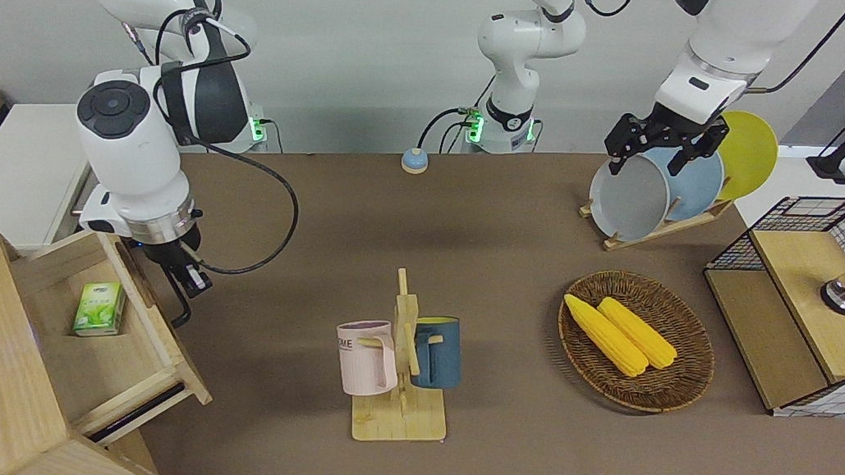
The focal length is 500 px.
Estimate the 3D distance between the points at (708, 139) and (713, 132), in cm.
1.4
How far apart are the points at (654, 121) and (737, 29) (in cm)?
15.5
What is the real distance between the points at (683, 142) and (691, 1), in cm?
19.3
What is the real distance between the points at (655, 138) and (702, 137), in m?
0.09
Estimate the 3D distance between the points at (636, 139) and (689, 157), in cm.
8.8
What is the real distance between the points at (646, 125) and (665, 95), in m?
0.10
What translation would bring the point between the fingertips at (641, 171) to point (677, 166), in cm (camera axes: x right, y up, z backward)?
4.4, 0.3, 1.8
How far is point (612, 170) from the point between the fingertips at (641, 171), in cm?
5.3
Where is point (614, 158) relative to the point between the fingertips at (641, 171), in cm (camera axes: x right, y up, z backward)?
-5.4, 1.5, 2.5
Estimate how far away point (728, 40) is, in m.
0.55
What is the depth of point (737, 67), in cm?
56.4
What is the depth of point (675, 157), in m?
0.76
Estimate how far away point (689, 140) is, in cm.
69.4
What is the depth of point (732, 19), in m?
0.54
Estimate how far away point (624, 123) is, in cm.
69.6
